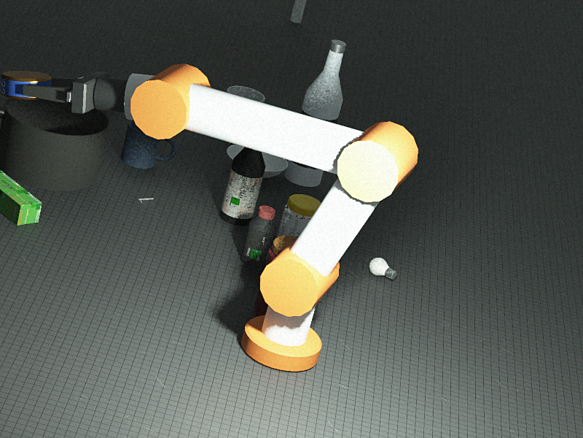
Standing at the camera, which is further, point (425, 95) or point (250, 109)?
point (425, 95)

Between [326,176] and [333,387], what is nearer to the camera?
[333,387]

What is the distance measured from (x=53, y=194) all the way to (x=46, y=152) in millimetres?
81

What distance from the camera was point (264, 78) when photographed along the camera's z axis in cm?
414.4

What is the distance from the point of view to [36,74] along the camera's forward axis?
2994 mm

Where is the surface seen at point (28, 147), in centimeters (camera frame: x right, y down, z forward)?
(-48.3, -13.1, 329.9)

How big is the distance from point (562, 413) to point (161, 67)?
142.5cm

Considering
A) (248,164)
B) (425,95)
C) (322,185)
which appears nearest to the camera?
(248,164)

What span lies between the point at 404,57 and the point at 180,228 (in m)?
1.37

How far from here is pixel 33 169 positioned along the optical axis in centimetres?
331.4

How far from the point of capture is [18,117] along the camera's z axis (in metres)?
3.44

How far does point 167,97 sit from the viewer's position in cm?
288.4

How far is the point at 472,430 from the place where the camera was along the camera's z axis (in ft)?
9.55

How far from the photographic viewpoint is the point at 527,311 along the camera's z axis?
336.5cm

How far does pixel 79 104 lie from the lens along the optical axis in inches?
114.58

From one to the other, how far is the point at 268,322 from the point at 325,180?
796 mm

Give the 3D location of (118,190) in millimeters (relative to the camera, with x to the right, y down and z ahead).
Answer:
(-329, -55, 3405)
